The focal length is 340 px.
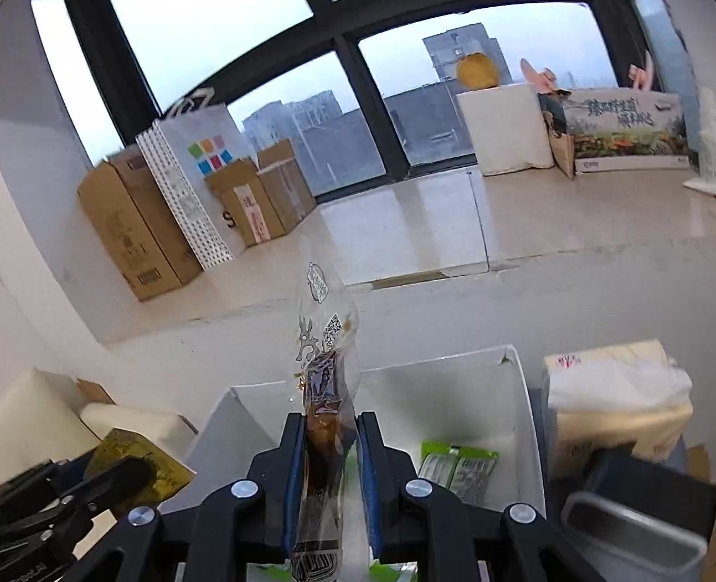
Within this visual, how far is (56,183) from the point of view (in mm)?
615

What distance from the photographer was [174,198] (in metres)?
0.710

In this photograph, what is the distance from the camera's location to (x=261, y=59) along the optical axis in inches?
29.69

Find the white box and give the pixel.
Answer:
[520, 391]

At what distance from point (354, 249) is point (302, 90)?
0.592 m

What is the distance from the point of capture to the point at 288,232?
77.2cm

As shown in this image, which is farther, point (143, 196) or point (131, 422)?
point (131, 422)

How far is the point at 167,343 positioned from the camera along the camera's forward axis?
58.4 cm

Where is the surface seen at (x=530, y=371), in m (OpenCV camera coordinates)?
(0.226, 0.097, 0.393)

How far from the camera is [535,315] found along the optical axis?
0.359 metres

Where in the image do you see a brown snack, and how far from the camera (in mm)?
[326, 396], 112 mm

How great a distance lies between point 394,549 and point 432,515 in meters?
0.011

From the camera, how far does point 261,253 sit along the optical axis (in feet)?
2.345

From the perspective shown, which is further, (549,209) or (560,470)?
(549,209)

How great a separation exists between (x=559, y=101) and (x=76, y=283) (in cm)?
114.3

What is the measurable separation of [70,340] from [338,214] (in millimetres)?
885

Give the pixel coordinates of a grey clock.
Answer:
(639, 524)

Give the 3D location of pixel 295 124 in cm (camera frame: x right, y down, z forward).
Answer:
(-16.4, -47.8, 87.8)

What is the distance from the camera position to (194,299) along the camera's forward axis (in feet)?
2.070
